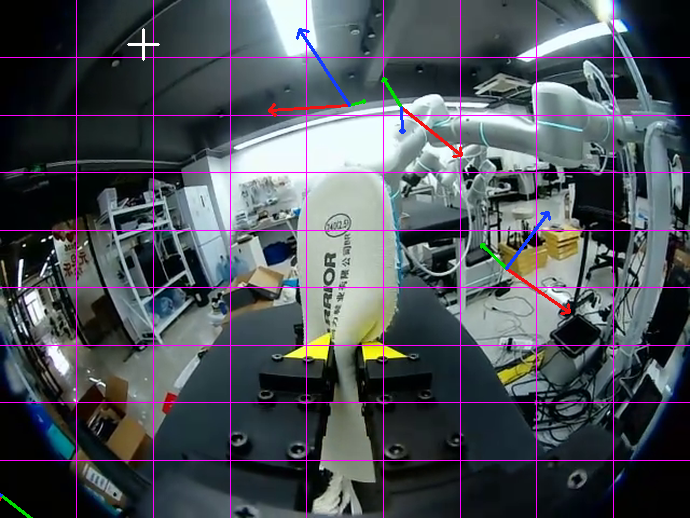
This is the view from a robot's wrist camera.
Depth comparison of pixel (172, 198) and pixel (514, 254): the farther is pixel (172, 198).
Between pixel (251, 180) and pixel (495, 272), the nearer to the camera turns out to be pixel (495, 272).
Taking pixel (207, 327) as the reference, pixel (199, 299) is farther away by 0.64 meters.
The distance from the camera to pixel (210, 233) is 3.62 meters.
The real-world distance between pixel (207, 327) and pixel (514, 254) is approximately 3.40 meters.
